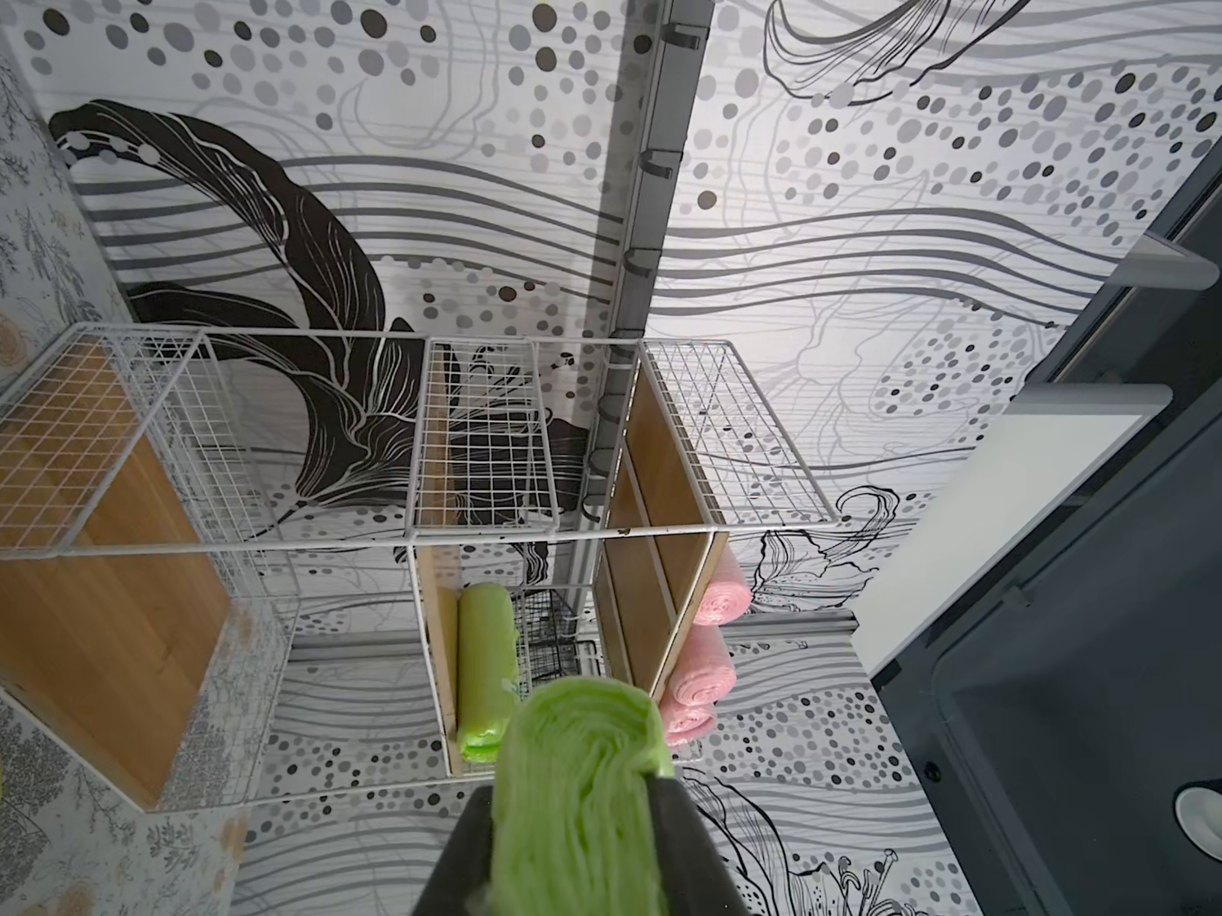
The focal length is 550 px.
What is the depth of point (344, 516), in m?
0.681
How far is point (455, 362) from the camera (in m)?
0.561
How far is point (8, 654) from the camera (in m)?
0.309
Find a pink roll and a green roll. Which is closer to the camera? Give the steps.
Pink roll: pixel (704, 678), depth ~ 40.6 cm
Green roll: pixel (579, 909), depth ~ 6.9 cm
Compare the depths: 6.9 < 40.6
Closer to the camera: green roll
